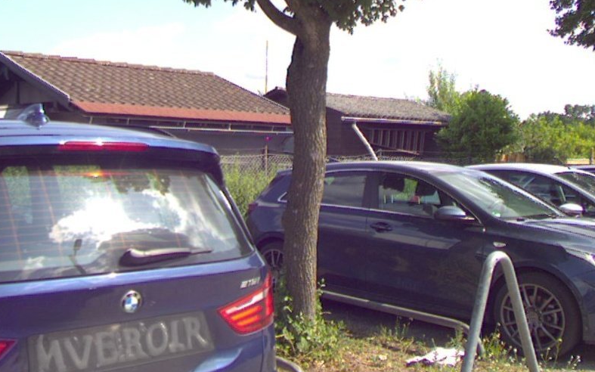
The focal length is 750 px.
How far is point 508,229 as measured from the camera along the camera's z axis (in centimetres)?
624

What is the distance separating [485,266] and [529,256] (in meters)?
0.36

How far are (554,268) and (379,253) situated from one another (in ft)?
5.06

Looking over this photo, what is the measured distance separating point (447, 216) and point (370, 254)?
91cm

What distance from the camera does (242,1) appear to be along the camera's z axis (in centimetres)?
556

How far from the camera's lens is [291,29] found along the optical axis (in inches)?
214

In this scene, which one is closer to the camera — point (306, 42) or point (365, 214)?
point (306, 42)

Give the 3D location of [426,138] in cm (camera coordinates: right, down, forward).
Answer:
(315, -114, 1910)

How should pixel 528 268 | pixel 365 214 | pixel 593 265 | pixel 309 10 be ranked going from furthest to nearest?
pixel 365 214 → pixel 528 268 → pixel 593 265 → pixel 309 10

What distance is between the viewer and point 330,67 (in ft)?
18.2

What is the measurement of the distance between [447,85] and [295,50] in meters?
48.9

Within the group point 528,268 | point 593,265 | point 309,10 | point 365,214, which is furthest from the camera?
point 365,214

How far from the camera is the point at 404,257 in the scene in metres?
6.70

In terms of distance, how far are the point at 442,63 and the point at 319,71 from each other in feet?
162

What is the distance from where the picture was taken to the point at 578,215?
23.1 feet

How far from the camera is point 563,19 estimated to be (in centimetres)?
1761

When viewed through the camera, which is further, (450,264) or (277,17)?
(450,264)

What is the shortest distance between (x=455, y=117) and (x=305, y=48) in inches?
548

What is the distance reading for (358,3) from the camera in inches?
207

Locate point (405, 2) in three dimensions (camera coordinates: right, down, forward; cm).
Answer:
(86, -141, 607)

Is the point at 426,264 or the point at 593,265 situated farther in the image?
the point at 426,264

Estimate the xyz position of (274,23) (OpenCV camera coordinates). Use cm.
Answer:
(-19, -118, 563)

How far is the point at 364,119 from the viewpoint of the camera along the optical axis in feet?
55.3
